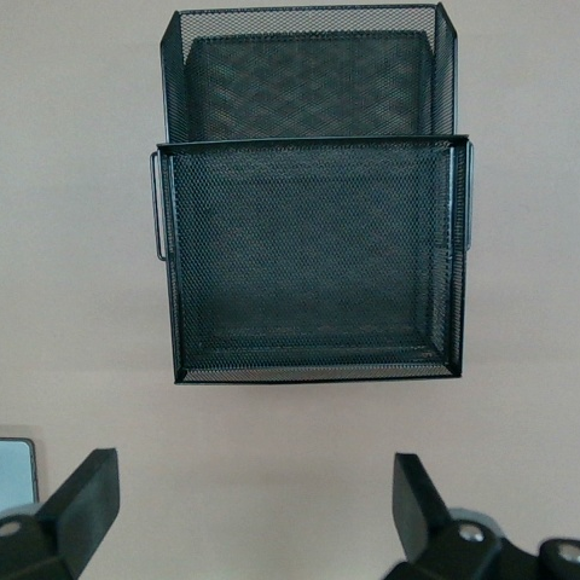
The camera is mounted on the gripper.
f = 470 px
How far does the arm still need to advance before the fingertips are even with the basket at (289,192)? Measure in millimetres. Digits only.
369
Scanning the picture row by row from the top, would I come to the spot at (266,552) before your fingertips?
no
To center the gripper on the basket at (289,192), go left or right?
right
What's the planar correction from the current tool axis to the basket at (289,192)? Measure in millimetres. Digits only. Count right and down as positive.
[13, -127]
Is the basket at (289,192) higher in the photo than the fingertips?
yes
